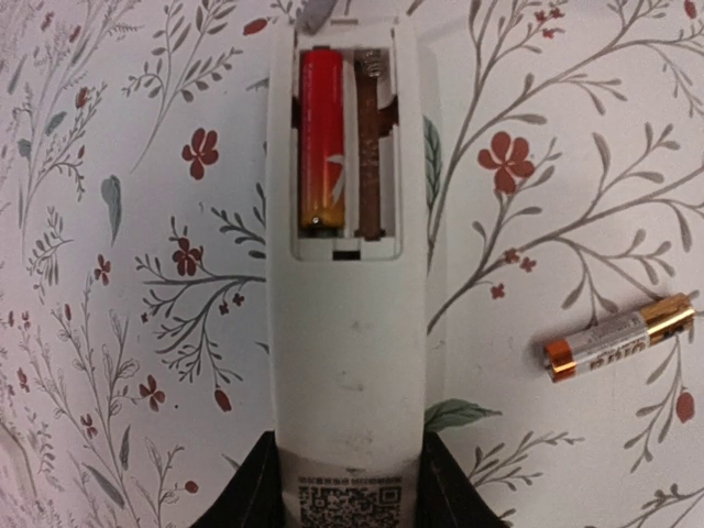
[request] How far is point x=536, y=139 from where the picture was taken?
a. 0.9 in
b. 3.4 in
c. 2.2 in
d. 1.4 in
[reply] b.
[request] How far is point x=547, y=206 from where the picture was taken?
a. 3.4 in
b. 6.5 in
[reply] a.
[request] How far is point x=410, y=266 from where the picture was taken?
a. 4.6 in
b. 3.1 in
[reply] b.
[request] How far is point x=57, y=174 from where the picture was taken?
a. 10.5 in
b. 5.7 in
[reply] b.
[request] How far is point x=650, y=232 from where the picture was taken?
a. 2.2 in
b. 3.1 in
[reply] b.
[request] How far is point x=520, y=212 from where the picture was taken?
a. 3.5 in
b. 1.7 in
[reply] a.
